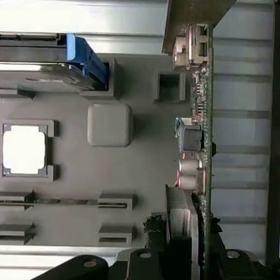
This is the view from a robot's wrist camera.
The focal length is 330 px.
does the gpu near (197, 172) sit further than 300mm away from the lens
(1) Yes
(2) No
2
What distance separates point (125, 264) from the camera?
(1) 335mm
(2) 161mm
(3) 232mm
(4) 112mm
4
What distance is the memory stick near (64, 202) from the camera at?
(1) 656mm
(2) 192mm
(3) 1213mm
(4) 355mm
4
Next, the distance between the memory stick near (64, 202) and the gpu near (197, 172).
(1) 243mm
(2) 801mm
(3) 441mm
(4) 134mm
1
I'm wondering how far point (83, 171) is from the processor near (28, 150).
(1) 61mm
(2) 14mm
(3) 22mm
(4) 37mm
1
